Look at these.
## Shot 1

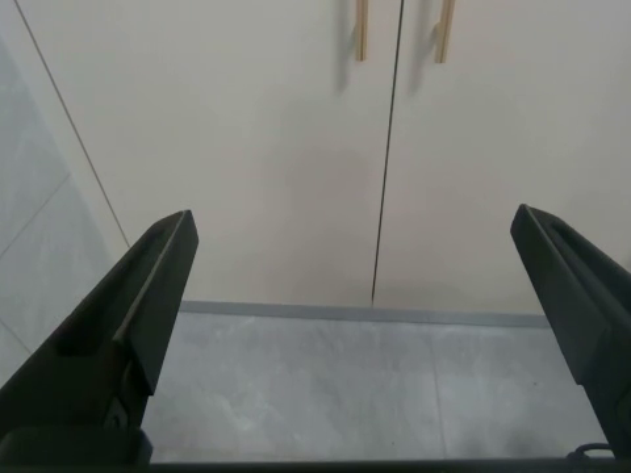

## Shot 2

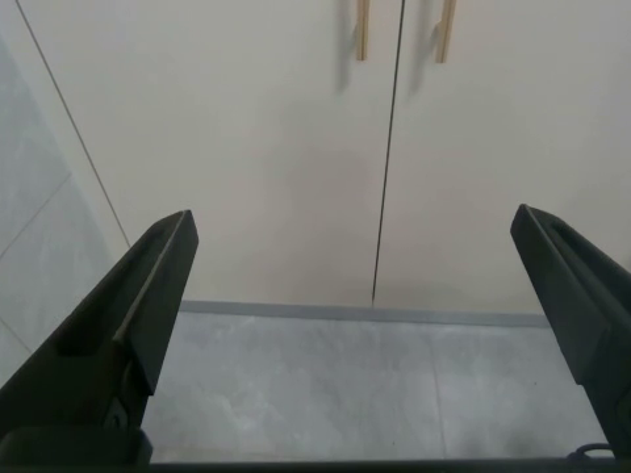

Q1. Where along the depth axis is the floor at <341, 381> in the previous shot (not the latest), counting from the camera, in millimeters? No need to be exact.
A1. 763 millimeters

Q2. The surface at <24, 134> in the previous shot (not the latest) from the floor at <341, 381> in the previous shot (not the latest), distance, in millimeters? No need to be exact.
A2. 605 millimeters

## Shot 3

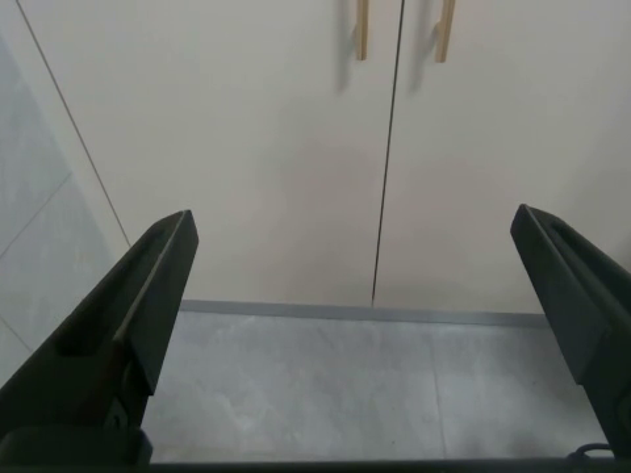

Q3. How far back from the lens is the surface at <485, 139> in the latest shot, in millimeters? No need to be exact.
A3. 538 millimeters

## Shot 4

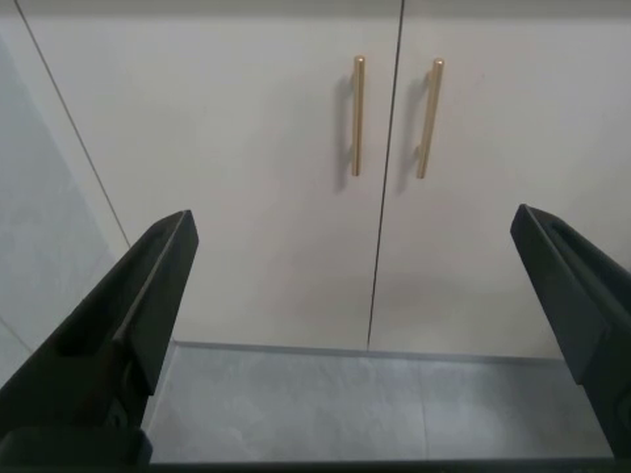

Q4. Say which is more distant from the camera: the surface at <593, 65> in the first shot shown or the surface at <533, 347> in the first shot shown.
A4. the surface at <533, 347> in the first shot shown

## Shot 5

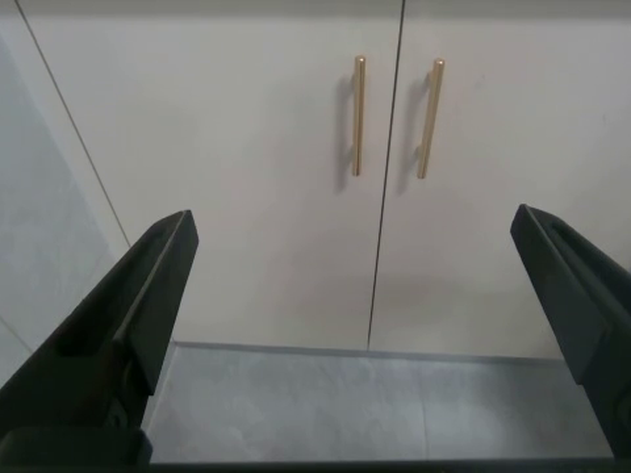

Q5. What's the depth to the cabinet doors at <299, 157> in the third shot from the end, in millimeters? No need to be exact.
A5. 573 millimeters

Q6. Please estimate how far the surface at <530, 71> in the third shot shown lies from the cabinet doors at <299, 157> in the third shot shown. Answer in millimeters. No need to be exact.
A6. 294 millimeters

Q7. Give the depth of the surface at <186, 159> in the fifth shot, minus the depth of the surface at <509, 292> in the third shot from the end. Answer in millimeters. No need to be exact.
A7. -136 millimeters

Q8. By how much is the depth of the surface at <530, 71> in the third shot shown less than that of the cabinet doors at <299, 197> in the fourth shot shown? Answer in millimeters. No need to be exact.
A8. 152 millimeters

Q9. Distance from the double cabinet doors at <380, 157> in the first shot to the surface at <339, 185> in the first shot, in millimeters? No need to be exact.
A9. 73 millimeters

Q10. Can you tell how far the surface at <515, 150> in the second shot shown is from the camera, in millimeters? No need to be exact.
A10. 547 millimeters

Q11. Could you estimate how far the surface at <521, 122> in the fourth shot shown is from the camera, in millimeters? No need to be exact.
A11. 524 millimeters

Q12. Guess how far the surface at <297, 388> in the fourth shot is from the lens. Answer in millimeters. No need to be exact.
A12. 902 millimeters

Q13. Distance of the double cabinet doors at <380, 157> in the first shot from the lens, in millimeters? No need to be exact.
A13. 568 millimeters

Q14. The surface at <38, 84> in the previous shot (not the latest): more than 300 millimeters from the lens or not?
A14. yep

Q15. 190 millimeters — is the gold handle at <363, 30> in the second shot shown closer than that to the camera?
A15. nope

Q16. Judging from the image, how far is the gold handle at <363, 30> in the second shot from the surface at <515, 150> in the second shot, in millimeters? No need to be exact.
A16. 253 millimeters

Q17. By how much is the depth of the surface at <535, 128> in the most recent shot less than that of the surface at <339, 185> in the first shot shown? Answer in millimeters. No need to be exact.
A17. 80 millimeters

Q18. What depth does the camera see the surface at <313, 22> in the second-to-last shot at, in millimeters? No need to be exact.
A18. 458 millimeters

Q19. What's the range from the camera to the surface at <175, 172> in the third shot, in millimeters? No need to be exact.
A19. 607 millimeters

